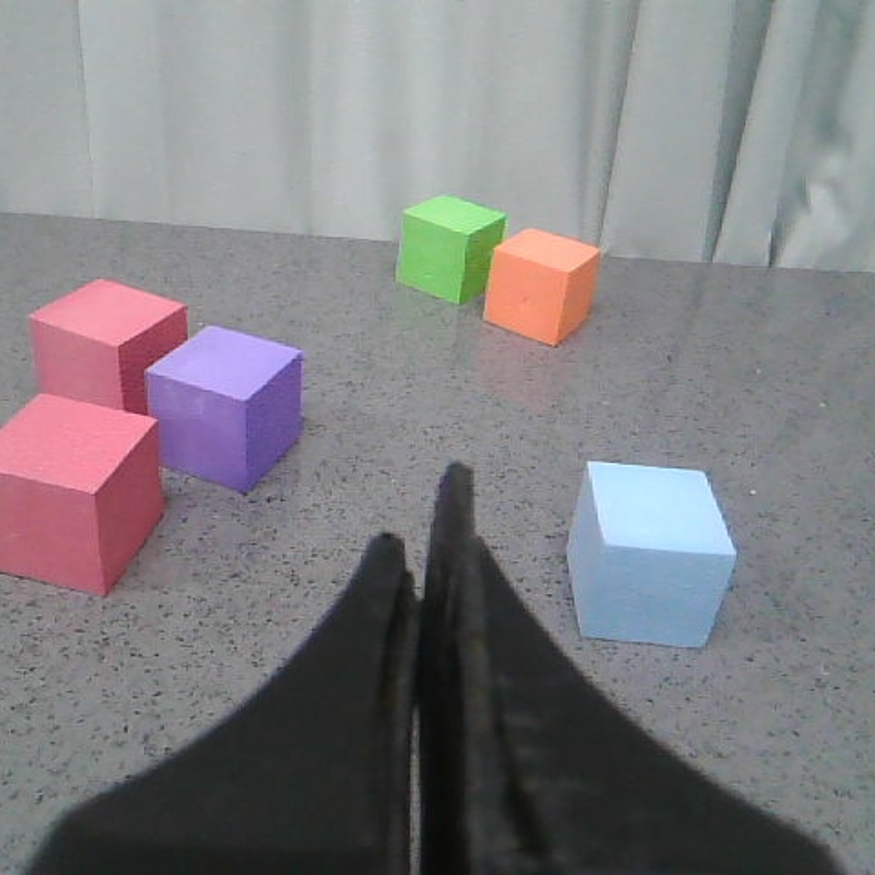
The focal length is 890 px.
width of the purple cube at (226, 391): 3.5 inches
the purple cube at (226, 391) depth: 17.8 inches
3D distance between the blue block at (651, 555) and the purple cube at (226, 391): 8.7 inches
